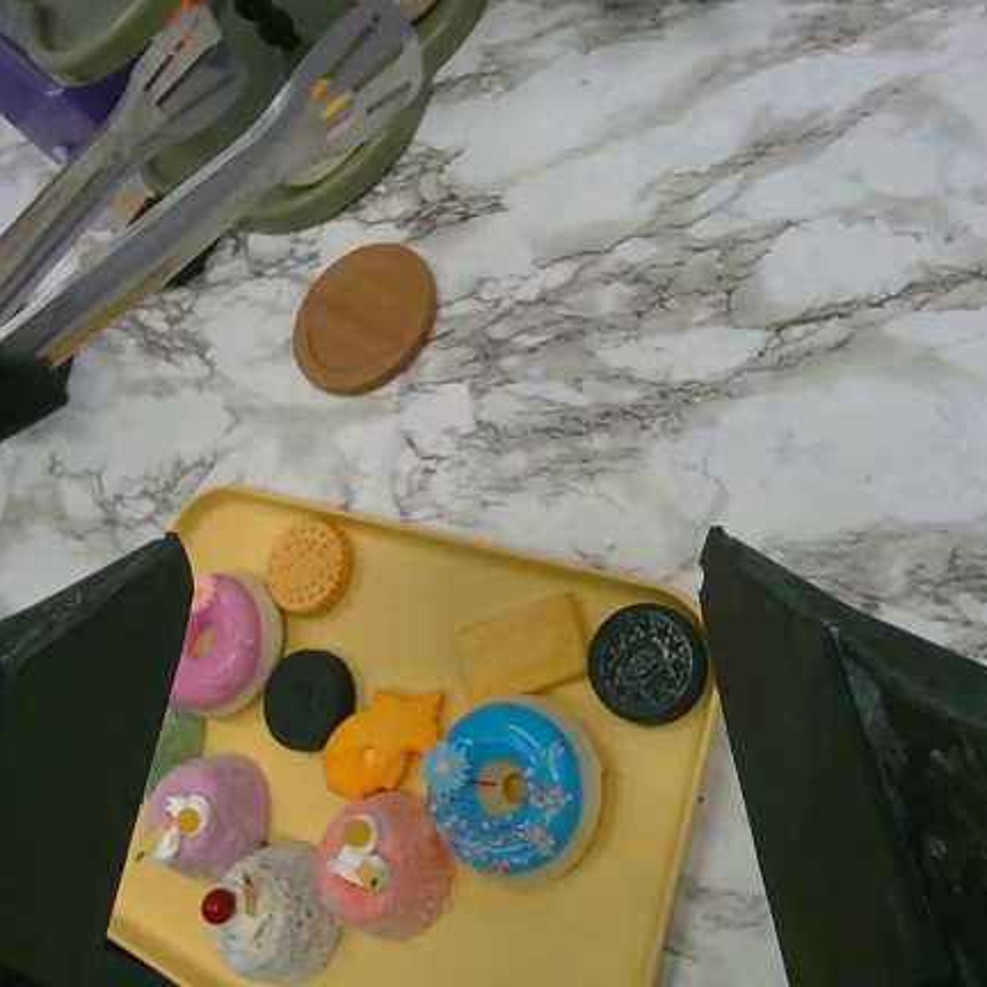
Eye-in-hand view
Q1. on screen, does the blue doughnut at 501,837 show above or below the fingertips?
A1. In the image, the blue doughnut at 501,837 is below the fingertips.

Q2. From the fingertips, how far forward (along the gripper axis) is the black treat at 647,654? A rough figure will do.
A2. Close to 8 cm.

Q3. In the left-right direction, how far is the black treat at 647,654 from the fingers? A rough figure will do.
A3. It's 7 cm to the right.

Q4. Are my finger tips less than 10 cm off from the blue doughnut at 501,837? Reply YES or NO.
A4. NO

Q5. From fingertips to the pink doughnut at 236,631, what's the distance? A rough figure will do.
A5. roughly 30 cm

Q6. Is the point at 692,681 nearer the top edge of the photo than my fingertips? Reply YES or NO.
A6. NO.

